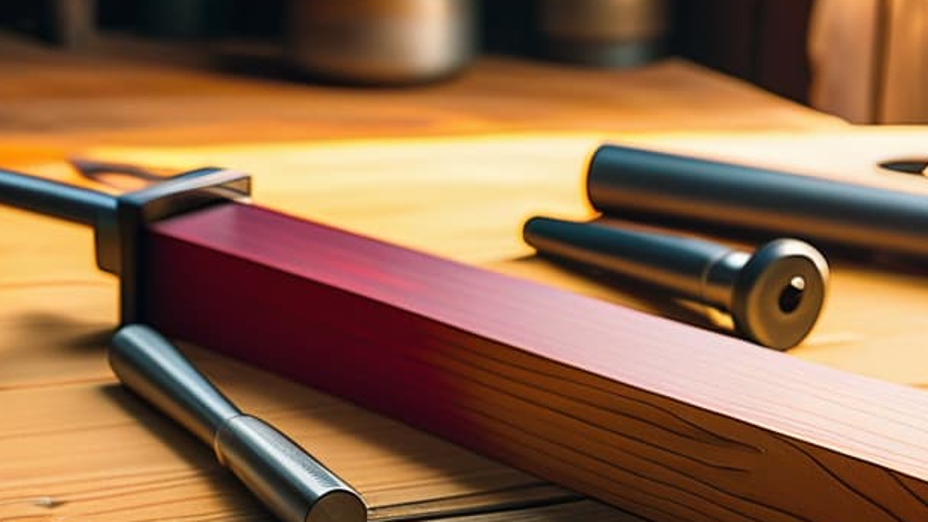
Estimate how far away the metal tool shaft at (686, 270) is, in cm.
87.9
